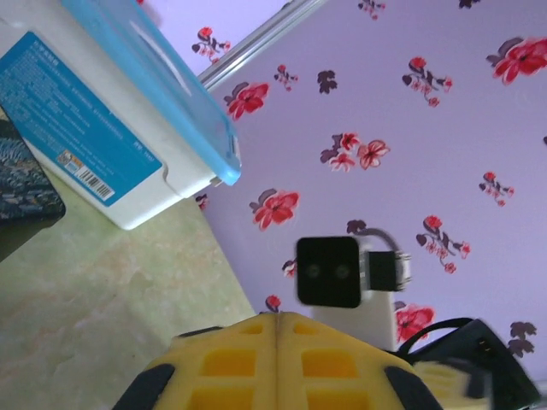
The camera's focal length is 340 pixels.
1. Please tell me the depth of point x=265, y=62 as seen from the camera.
81.4 centimeters.
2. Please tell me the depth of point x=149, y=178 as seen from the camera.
41.6 centimeters.
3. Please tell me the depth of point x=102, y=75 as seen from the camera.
34.8 centimeters.
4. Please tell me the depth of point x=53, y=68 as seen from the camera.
34.4 centimeters.
